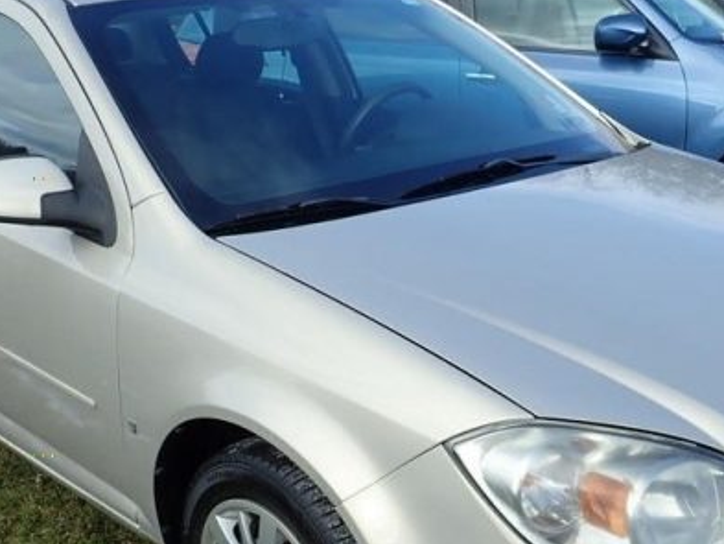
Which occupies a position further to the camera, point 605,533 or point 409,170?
point 409,170

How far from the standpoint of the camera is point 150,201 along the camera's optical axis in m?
2.53

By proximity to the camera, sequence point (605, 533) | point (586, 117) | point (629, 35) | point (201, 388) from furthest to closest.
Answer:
point (629, 35)
point (586, 117)
point (201, 388)
point (605, 533)

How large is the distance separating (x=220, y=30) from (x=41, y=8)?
464 millimetres

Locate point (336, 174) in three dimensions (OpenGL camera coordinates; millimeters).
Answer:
(-62, 239, -2728)

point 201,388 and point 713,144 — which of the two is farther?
point 713,144

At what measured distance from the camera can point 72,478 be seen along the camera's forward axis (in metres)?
2.93

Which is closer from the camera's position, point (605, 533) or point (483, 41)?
point (605, 533)

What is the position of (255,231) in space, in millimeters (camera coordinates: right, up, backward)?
(-238, 89, -2467)

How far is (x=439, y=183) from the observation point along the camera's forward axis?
2.78 metres

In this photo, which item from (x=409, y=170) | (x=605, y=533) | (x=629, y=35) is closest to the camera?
(x=605, y=533)

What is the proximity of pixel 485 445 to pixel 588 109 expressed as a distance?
1865mm

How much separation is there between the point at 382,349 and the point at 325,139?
93cm

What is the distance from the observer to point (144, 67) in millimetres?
2809

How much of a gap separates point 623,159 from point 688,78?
8.52 ft

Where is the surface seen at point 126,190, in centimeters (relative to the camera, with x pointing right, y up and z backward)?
(-54, 18, -257)

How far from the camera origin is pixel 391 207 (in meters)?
2.61

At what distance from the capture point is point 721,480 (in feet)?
6.07

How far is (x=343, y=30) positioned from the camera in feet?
10.7

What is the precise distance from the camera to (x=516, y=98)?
10.9ft

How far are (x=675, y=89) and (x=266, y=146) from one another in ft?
11.0

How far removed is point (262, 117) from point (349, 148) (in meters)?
0.23

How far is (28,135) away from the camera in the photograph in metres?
2.97
